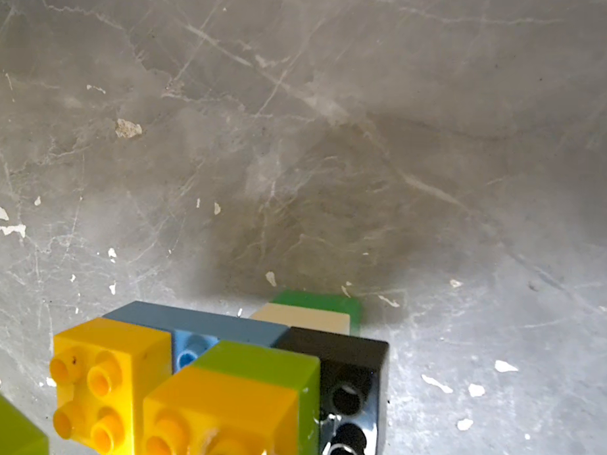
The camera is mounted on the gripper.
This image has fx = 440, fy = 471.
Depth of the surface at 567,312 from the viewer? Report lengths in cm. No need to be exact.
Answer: Around 16 cm.
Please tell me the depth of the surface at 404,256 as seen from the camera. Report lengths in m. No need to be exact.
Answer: The surface at 404,256 sits about 0.16 m away.
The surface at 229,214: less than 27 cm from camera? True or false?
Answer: true
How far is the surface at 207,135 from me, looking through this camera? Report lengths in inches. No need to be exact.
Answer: Approximately 7 in.
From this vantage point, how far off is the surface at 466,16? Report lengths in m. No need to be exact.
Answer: Estimated at 0.15 m.
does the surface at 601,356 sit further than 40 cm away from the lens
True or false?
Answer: false
